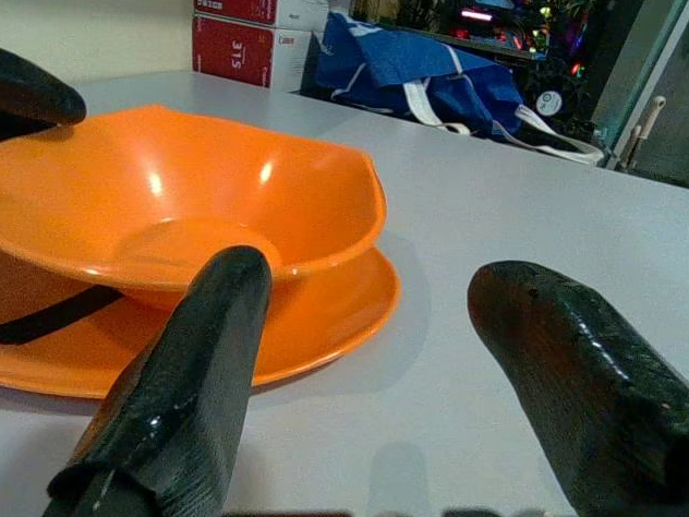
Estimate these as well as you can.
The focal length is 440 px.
Between the point at (142,43) and the point at (176,403), the object deeper in the scene is the point at (142,43).
Measured from the camera, the point at (82,343) is 18cm away.
The estimated depth of the point at (326,89) from the camera is 86cm.
